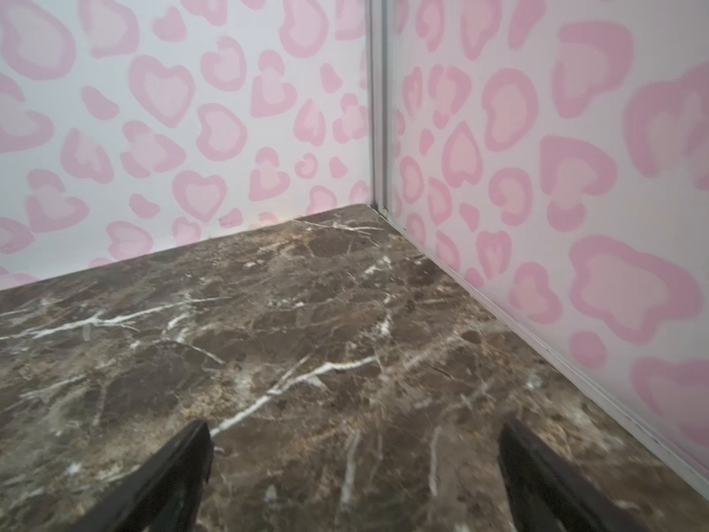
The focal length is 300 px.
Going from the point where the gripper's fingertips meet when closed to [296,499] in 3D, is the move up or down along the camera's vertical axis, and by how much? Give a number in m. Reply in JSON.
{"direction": "down", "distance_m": 0.080}

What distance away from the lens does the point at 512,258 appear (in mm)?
335

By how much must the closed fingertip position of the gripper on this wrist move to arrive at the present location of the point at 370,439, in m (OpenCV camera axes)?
(0.011, 0.060, 0.109)

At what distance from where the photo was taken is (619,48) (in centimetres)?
21.3

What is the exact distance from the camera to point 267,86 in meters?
0.425

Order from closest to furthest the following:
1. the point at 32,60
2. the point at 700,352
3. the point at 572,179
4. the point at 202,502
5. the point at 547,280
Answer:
the point at 202,502
the point at 700,352
the point at 572,179
the point at 547,280
the point at 32,60

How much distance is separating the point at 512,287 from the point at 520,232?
0.205ft

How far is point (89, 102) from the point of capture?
0.361 metres

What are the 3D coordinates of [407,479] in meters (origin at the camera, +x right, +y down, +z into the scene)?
(0.033, 0.123, 0.184)

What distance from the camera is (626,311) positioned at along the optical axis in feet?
0.803

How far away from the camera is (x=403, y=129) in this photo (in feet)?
1.527

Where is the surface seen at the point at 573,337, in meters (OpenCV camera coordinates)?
(0.213, 0.064, 0.291)

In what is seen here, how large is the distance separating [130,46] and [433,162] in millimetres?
401

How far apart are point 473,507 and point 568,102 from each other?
0.949 feet

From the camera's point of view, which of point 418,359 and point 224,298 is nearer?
point 418,359

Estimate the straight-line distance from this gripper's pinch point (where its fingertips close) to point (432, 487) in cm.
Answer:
12.2

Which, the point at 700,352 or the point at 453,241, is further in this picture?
the point at 453,241

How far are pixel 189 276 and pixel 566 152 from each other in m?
0.423

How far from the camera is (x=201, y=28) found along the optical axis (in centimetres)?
37.1

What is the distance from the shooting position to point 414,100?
42.5cm

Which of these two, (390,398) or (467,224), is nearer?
(390,398)

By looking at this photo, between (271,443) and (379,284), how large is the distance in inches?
7.31

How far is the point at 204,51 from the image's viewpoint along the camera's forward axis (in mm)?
382

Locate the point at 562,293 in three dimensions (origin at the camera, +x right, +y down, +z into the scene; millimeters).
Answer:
(202, 25, 291)

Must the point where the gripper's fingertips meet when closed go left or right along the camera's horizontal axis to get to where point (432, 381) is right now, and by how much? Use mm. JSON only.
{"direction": "right", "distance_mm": 62}

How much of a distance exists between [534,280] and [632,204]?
109 mm

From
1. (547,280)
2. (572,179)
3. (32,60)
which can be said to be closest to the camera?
(572,179)
